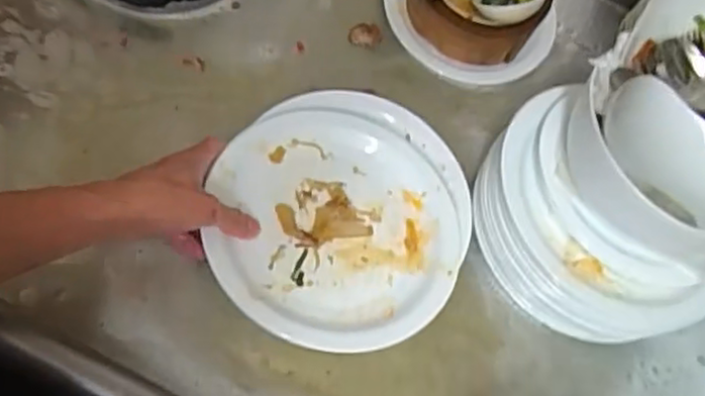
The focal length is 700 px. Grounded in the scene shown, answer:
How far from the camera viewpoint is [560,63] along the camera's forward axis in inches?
30.24

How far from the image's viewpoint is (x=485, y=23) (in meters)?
0.704

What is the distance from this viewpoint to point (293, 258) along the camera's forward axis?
1.969 feet

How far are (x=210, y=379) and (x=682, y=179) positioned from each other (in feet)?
1.280

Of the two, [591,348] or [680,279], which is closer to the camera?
[680,279]

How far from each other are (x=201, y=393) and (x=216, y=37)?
0.353 m

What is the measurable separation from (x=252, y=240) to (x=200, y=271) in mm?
56

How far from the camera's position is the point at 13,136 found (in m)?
0.634

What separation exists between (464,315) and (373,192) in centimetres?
14.0

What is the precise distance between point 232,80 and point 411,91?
7.24 inches

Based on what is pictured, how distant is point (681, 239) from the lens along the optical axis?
574mm

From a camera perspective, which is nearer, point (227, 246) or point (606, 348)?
point (227, 246)

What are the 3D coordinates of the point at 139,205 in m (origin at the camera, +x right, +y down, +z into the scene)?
(-0.154, 0.005, 0.505)

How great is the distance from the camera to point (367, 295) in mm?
601

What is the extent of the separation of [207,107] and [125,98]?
78mm

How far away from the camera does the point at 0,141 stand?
630 millimetres

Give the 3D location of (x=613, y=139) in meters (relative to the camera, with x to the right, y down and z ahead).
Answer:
(0.195, -0.043, 0.519)

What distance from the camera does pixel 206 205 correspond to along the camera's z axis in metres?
0.549

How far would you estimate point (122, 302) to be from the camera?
1.933 feet

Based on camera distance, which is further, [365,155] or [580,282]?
[365,155]

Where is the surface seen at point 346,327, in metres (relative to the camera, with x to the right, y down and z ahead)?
(-0.005, 0.107, 0.574)
